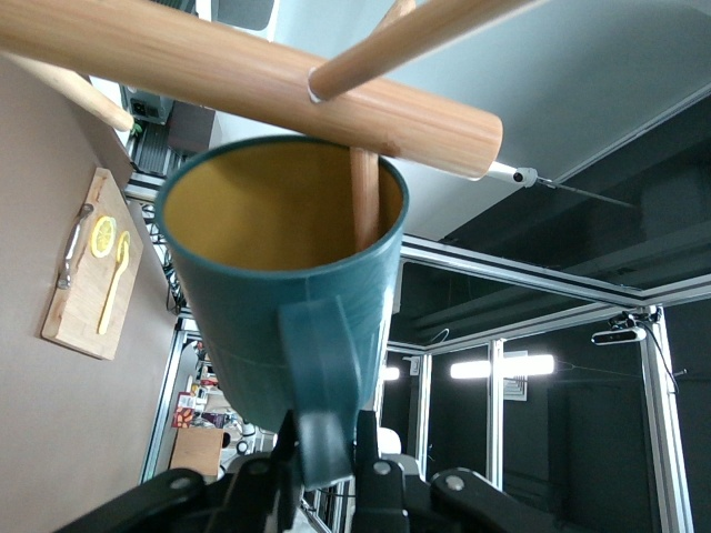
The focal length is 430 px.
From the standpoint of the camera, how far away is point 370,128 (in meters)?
0.136

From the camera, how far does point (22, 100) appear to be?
0.386 metres

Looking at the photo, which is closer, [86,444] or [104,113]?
[104,113]

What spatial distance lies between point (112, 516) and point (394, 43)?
12.8cm

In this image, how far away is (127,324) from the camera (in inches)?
37.28

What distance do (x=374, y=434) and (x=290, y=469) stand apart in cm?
3.0

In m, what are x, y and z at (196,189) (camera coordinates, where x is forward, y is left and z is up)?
(0.143, 0.054, 0.027)

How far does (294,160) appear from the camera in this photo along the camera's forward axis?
165 millimetres

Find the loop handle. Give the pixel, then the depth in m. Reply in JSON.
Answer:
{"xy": [320, 366], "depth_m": 0.107}

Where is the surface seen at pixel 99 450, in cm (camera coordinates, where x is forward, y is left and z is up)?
(92.7, 56.4, -38.9)

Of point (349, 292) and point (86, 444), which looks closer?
point (349, 292)

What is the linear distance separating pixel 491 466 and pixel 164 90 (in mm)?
1482

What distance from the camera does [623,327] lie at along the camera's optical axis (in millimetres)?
953

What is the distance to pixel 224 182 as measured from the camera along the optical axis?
156 millimetres

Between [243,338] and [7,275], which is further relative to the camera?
[7,275]

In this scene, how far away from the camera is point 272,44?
0.129 meters

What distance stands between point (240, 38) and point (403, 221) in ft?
0.237

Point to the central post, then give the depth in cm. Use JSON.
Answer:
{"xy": [244, 79], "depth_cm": 12.5}

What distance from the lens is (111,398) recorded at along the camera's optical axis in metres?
0.934
